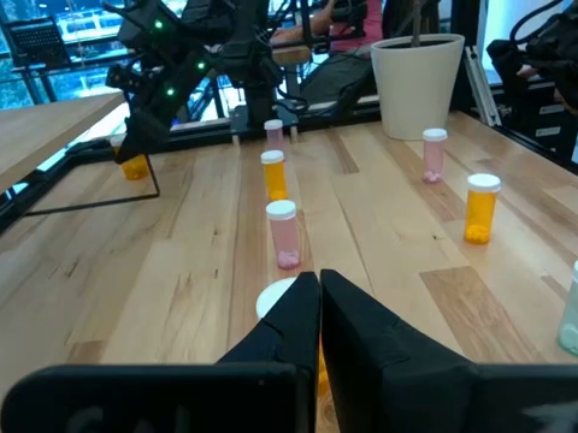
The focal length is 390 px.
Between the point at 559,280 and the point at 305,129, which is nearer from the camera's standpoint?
the point at 559,280

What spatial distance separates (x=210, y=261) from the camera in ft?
1.297

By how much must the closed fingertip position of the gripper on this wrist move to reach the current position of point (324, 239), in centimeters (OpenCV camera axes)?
(2.9, 0.4, 29.5)

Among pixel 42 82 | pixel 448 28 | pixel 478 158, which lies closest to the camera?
pixel 478 158

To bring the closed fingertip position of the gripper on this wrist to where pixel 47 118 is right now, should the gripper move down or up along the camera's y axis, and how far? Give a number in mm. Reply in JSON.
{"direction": "up", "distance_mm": 121}

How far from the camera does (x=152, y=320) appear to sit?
0.326 m

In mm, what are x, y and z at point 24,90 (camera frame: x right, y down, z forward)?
(-2533, -1205, 3646)

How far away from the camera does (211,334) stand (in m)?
0.305

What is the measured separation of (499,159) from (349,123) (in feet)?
0.947

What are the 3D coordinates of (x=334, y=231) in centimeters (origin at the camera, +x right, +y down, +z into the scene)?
(4.8, 1.6, 41.7)

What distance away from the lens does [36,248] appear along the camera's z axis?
1.519 feet

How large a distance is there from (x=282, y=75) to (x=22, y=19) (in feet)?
12.485

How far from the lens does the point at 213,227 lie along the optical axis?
455 mm

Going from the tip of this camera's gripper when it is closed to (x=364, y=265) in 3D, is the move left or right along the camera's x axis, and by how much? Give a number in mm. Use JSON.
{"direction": "right", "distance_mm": 62}

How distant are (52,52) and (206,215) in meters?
3.904

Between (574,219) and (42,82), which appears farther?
(42,82)

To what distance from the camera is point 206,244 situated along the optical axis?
42.5 centimetres

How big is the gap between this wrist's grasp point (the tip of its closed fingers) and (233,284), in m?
0.258

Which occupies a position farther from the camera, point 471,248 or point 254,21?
point 254,21

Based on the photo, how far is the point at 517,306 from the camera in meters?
0.294

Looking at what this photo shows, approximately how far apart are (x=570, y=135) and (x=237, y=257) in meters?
0.733

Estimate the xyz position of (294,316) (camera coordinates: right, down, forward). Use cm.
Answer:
(0.1, 1.9, 7.5)

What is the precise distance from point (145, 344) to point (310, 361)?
11.07 inches

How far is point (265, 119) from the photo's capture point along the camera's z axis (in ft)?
2.332

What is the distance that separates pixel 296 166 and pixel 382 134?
0.581ft

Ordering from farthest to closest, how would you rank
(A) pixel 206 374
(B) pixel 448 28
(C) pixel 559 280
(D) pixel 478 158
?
(B) pixel 448 28 → (D) pixel 478 158 → (C) pixel 559 280 → (A) pixel 206 374

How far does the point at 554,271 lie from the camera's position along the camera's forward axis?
32.3cm
